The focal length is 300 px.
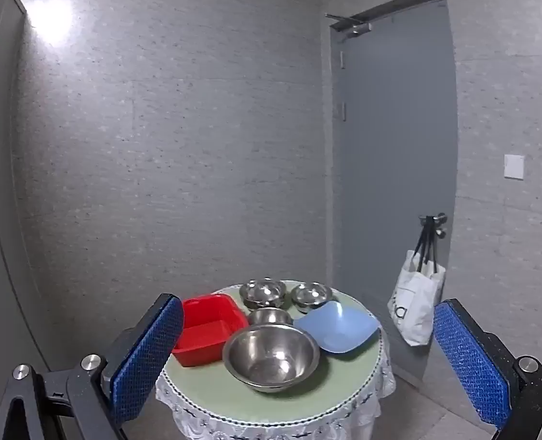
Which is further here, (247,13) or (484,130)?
(247,13)

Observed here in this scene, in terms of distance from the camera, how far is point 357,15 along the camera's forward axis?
4.003 ft

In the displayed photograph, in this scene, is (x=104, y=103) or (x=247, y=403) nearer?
(x=247, y=403)

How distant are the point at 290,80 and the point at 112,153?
100.7 centimetres

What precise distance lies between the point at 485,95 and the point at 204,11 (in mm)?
1324

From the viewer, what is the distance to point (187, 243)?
1.439 meters

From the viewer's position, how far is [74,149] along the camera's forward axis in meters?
1.082

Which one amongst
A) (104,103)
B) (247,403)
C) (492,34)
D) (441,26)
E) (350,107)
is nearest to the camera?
(247,403)

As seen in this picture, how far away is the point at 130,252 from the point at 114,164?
16.20 inches

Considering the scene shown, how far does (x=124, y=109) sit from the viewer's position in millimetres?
1157

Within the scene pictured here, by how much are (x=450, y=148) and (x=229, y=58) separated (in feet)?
3.660

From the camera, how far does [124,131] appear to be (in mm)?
1180

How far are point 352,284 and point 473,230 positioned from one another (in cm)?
94.0

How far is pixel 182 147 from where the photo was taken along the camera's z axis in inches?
52.39

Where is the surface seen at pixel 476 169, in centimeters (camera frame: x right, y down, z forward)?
(75.6, -17.6, 90.8)

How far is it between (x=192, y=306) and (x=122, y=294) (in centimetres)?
76.7

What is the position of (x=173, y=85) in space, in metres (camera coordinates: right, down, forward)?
(-0.470, -0.606, 1.238)

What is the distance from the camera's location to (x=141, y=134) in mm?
1223

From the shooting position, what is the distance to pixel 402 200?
1.303 metres

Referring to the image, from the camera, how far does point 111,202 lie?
121.7 cm

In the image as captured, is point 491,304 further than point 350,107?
No

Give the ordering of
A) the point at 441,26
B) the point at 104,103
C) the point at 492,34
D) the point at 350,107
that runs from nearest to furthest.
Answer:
the point at 492,34
the point at 441,26
the point at 104,103
the point at 350,107

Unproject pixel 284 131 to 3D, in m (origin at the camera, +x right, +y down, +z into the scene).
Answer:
(0.068, -0.482, 1.578)
